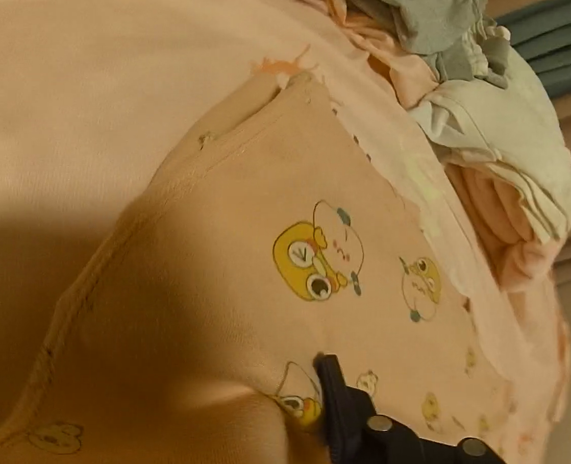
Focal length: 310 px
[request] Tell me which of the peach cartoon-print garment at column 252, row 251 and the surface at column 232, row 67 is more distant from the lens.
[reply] the surface at column 232, row 67
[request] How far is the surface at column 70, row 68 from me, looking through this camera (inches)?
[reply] about 3.7 in
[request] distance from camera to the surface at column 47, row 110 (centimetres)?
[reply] about 8.3 cm
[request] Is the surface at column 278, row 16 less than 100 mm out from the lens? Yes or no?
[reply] no
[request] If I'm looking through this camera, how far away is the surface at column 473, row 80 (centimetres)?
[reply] about 32.7 cm
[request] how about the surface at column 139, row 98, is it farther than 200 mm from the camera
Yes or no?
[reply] no
